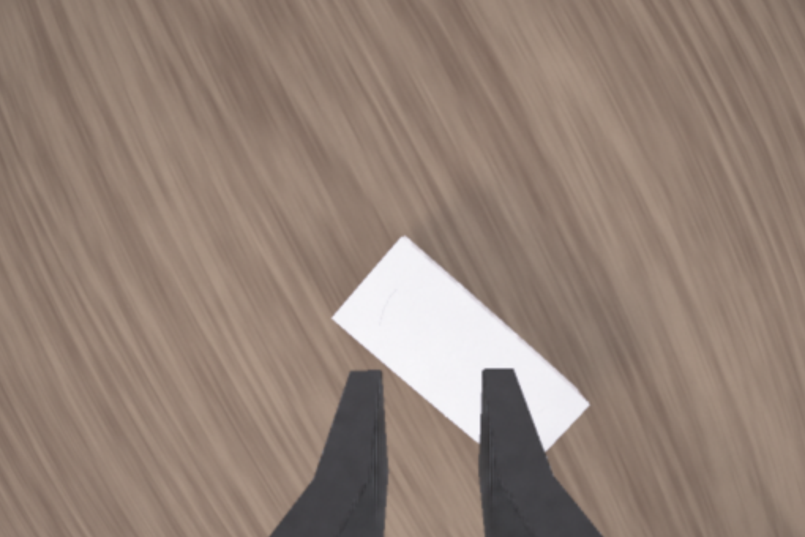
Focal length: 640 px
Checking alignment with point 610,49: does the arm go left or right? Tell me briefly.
I'm going with right.
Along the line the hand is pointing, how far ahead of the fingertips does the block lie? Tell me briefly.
I'd say 89 millimetres.
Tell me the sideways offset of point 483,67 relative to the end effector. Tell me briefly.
18 millimetres to the right to line up with point 483,67.
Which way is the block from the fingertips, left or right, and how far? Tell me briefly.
6 millimetres to the right to line up with the block.
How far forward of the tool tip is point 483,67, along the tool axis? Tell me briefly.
Point 483,67: 138 millimetres.
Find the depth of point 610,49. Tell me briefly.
It's roughly 196 millimetres from the lens.
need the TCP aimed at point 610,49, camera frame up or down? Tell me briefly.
Move up in the image.
